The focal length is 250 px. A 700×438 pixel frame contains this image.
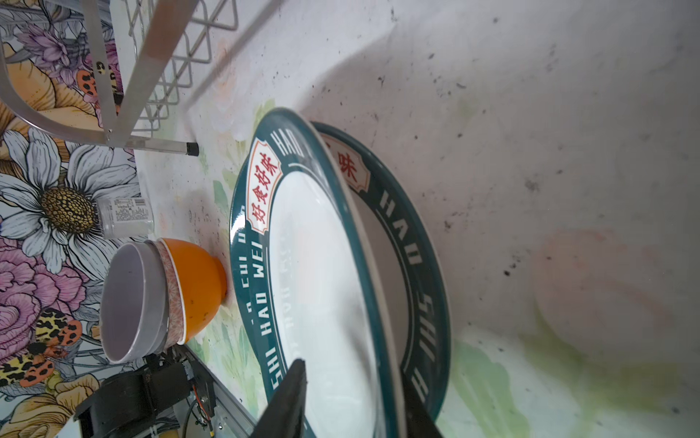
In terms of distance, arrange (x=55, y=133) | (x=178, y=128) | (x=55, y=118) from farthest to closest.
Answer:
1. (x=55, y=118)
2. (x=178, y=128)
3. (x=55, y=133)

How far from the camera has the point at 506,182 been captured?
96 mm

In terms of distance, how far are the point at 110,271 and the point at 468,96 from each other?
38.3cm

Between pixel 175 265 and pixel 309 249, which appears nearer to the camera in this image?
pixel 309 249

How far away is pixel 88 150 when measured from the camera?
0.593 metres

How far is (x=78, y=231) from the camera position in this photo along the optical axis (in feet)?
1.911

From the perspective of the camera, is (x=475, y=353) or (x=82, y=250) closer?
(x=475, y=353)

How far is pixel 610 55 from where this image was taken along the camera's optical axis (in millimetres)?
74

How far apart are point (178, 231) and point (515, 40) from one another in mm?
495

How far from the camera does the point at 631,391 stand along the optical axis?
81 millimetres

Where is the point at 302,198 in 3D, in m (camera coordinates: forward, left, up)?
(0.144, 0.024, 0.018)

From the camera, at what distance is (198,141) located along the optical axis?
30.9 centimetres

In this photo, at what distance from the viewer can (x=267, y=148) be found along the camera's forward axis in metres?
0.142

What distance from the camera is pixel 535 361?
98 millimetres

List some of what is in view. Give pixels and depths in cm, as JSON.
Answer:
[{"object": "orange bowl", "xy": [196, 284], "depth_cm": 26.3}, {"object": "floral-patterned bowl", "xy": [171, 287], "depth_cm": 24.4}]

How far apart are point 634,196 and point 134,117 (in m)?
0.279

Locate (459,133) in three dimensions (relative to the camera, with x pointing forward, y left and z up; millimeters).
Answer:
(105, -50, 40)

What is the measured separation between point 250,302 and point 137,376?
12.70 inches
